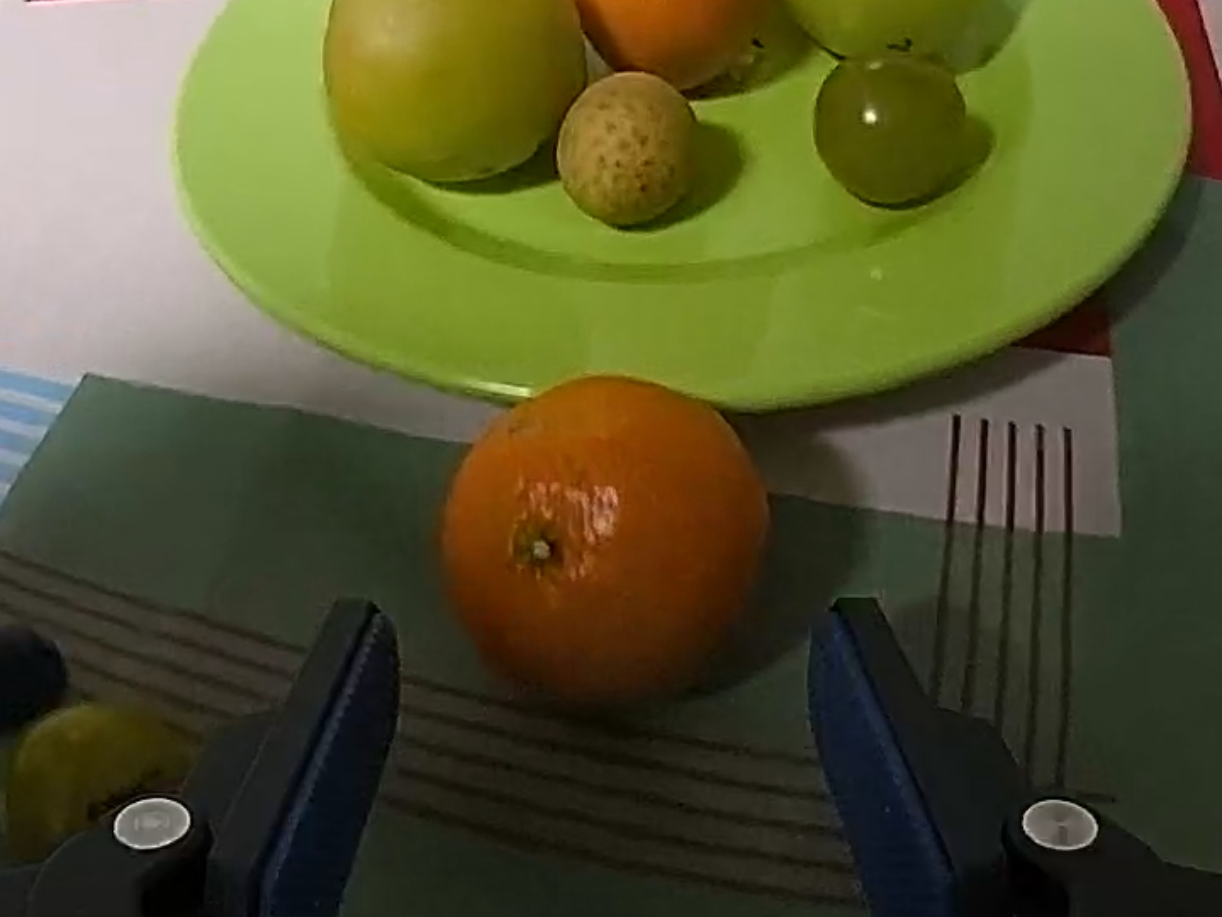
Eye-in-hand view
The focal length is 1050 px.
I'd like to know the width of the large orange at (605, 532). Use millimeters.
Best guess: 39 millimeters.

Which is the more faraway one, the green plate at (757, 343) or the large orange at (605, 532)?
The green plate sits farther back.

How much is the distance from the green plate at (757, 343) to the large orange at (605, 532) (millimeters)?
Approximately 53 millimeters.

